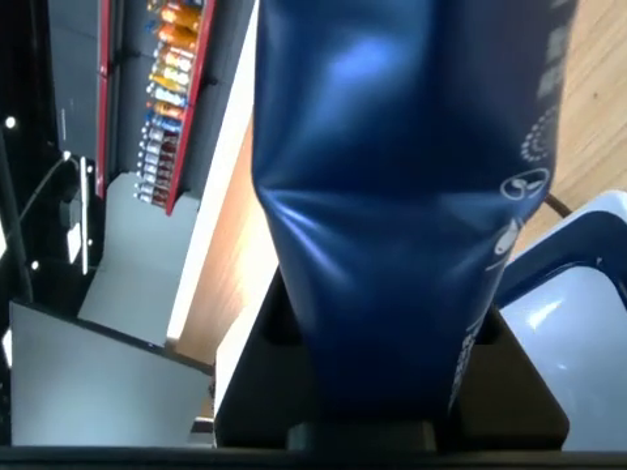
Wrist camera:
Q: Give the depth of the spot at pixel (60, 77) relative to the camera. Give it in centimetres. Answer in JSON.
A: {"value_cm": 214.6}
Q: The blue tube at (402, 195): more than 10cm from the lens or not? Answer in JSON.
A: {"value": false}
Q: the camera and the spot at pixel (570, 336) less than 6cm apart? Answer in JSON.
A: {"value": false}
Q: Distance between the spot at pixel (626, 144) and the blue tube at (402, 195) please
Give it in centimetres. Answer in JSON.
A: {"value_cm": 20.8}
